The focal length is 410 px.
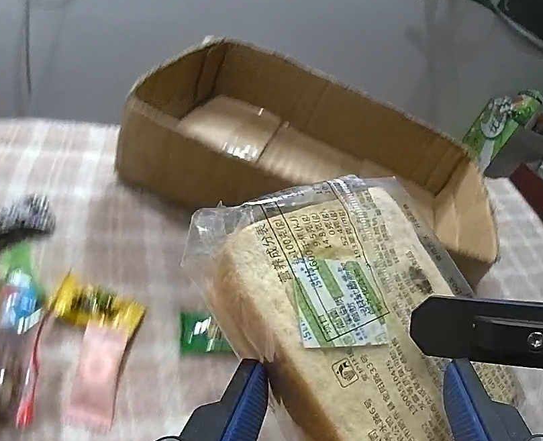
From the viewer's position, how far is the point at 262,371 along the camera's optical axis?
110 mm

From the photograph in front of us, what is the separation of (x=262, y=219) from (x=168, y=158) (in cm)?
13.0

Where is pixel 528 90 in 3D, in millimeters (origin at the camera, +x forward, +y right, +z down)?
(827, 602, -337)

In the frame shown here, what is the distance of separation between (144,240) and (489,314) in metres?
0.196

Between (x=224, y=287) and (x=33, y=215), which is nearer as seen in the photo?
(x=224, y=287)

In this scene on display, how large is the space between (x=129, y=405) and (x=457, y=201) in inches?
11.70

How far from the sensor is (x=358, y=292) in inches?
4.80

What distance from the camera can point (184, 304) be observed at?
21.7cm

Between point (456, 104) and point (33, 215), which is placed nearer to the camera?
point (33, 215)

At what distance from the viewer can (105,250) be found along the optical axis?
0.225 metres

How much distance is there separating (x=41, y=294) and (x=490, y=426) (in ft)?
0.659

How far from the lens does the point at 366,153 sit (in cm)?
37.3

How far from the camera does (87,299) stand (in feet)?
0.626

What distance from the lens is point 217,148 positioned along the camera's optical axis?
219mm

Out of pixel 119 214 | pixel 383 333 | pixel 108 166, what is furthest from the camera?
pixel 108 166

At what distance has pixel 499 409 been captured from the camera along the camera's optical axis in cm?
7.7

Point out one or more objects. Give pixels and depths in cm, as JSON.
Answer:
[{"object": "yellow candy", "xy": [96, 311], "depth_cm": 18.8}, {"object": "pink sachet", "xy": [96, 372], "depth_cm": 16.9}, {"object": "green sachet", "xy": [202, 335], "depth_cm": 20.2}, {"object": "open cardboard box", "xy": [298, 144], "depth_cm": 36.4}]

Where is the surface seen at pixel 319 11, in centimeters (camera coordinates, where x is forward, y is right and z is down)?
(64.3, 6.6, -36.1)
